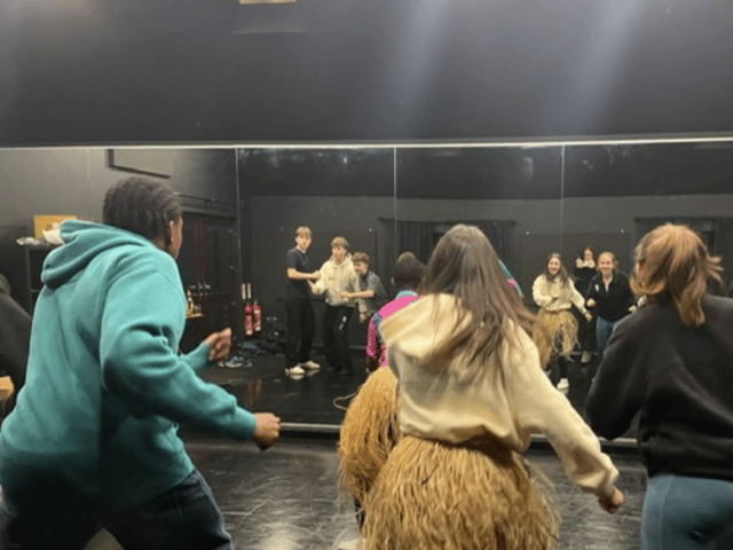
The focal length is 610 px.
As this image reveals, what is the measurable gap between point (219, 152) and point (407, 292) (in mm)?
2502

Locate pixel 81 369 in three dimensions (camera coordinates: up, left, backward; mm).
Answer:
(-213, 642, -1369)

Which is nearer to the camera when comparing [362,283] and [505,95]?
[505,95]

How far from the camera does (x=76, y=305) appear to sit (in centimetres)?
138

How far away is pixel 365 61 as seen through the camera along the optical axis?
404 centimetres

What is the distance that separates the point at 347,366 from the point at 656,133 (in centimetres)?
325

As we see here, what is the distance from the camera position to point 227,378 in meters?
5.73

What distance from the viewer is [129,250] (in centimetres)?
139

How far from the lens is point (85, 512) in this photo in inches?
56.1

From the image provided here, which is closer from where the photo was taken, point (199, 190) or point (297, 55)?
point (297, 55)

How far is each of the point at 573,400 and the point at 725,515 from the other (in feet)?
10.9

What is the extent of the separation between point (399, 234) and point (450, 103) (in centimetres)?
124

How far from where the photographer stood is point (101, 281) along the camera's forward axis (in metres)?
1.36

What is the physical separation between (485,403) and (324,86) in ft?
10.4

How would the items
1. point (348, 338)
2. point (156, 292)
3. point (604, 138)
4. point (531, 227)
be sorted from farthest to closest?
point (348, 338)
point (531, 227)
point (604, 138)
point (156, 292)

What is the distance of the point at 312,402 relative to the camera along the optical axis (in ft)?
16.9

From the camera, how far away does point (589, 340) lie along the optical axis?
15.5 ft

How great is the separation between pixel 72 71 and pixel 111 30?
42 cm

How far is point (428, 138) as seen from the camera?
4.09m

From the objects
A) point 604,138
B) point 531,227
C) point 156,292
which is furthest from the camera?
point 531,227

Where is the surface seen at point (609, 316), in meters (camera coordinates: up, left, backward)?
(-0.32, -1.84, -4.58)

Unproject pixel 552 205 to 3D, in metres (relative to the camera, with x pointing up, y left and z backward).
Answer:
(0.53, -1.41, -4.60)

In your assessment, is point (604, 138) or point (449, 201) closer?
point (604, 138)
